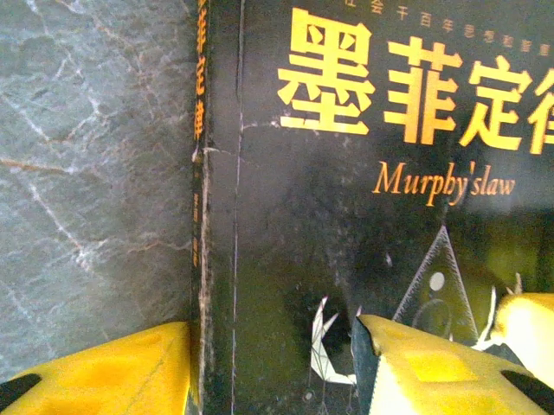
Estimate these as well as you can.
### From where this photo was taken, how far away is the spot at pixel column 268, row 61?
around 7.8 centimeters

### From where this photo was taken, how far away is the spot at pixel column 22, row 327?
around 7.7 centimeters

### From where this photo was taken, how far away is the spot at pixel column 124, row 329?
around 8.6 centimeters

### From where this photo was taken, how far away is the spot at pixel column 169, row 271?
around 8.8 centimeters

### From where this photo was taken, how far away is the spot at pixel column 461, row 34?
around 10.0 centimeters

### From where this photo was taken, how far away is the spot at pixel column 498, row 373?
around 6.1 centimeters

